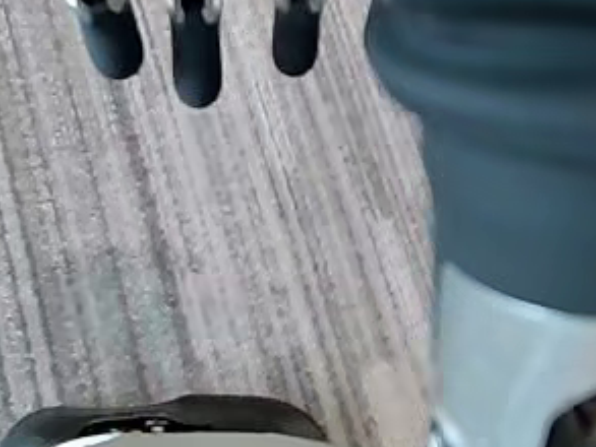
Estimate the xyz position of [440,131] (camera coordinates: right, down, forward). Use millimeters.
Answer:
(13, -9, 58)

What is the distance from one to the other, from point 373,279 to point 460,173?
1.295ft

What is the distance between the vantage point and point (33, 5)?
0.407m

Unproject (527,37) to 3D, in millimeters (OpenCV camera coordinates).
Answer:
(19, -15, 50)

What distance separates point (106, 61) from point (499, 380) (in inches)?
5.31

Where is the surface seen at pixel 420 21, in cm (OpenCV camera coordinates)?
(1.1, -1.8, 5.4)

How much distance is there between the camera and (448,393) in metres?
0.077

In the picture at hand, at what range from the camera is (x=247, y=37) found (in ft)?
1.521

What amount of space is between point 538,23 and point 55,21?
0.424 meters

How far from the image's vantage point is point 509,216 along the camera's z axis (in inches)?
2.30

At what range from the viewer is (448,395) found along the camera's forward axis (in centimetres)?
7.8

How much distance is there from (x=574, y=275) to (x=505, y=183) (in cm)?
1.2

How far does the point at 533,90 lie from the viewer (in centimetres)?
5.1

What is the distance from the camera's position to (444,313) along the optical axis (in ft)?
0.236

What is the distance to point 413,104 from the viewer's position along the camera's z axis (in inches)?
2.26

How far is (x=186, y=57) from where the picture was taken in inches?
6.45
